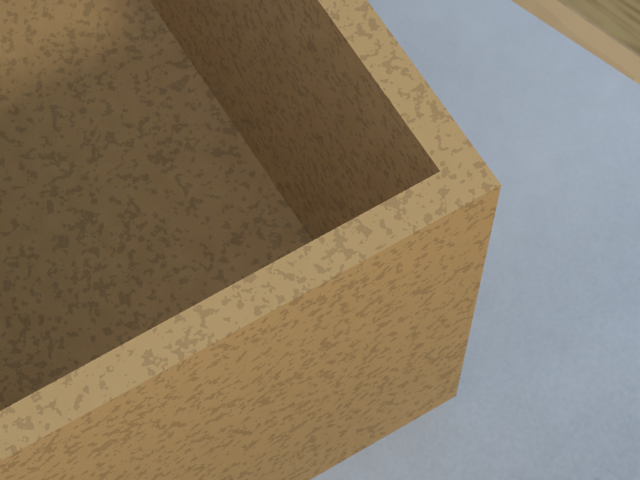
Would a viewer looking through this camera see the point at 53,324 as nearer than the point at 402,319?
No

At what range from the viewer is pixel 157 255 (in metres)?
0.59

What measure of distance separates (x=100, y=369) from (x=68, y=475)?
31 millimetres

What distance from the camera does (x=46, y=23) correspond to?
62.5 cm

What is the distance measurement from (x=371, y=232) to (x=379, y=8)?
17.6 cm

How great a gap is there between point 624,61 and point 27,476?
0.24 meters

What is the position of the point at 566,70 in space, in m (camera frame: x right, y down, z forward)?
(0.069, -0.047, 0.626)

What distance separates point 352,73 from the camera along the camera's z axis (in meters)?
0.50

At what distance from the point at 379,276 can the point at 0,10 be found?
0.19 meters

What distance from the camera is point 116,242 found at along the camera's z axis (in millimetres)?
597

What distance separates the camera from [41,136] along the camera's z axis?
0.61 meters

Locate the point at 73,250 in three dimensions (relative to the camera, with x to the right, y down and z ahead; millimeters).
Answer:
(-65, 3, 595)

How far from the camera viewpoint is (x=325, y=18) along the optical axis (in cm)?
49.5

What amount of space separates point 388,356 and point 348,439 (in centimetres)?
4.3

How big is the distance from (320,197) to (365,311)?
0.08 metres

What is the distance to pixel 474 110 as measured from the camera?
2.035ft

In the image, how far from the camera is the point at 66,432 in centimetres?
45.3

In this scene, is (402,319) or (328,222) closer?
(402,319)

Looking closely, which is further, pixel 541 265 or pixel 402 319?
pixel 541 265

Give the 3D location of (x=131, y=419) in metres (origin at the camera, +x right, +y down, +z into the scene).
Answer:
(-0.039, 0.037, 0.467)

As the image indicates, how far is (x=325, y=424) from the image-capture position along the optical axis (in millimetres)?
542
